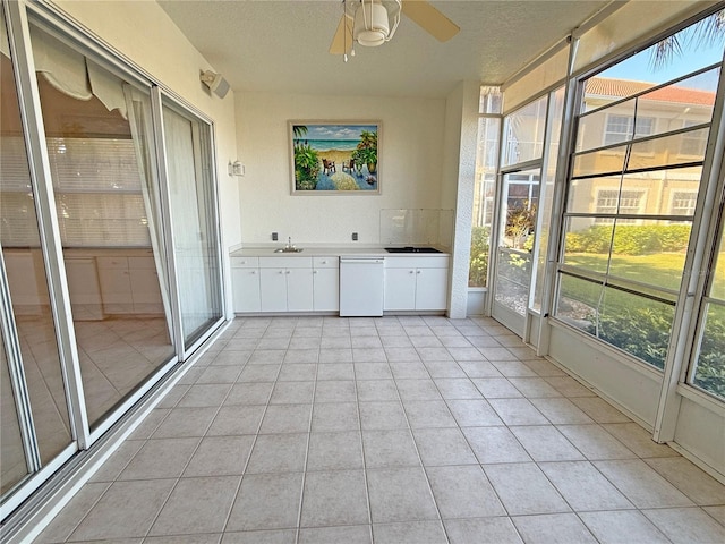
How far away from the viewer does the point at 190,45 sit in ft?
9.45

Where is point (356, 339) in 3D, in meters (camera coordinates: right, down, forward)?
(-0.07, 0.72, 3.46)

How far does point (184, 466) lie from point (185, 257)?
1779 mm

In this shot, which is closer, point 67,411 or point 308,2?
point 67,411

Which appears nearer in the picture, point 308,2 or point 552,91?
point 308,2

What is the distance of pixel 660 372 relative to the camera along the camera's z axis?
1.98 meters

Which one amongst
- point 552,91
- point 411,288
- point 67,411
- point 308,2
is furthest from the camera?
point 411,288

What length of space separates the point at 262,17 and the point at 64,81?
148cm

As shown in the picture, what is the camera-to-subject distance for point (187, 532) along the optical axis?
1.36m

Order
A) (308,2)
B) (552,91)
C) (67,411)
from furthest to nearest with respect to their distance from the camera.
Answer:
(552,91) > (308,2) > (67,411)

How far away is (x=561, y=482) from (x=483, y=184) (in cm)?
323

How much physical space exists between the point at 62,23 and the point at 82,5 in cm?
17

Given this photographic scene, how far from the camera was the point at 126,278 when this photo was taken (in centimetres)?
312

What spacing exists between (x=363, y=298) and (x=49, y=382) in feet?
9.61

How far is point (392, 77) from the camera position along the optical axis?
11.8ft

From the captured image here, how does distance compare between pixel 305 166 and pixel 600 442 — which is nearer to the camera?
pixel 600 442

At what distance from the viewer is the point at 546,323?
3049 millimetres

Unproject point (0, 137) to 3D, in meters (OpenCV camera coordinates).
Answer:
(-1.51, -0.56, 1.36)

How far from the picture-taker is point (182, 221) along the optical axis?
2873 millimetres

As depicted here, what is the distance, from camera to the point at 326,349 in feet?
10.5

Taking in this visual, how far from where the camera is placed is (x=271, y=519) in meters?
1.43

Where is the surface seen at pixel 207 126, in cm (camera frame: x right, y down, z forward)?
(-162, -153, 341)

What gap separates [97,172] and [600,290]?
4032mm
